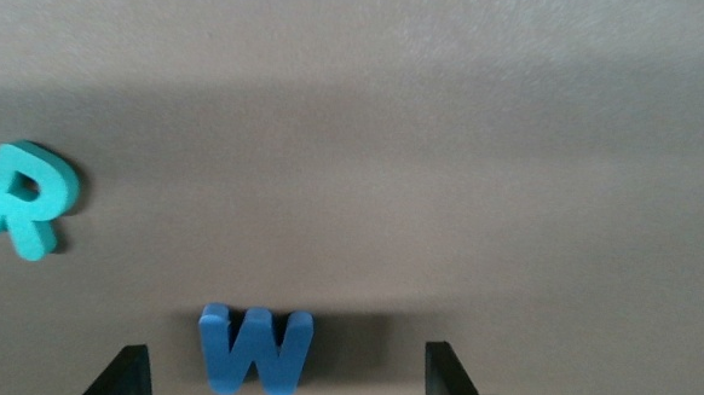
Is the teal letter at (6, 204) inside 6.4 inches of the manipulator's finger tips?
yes
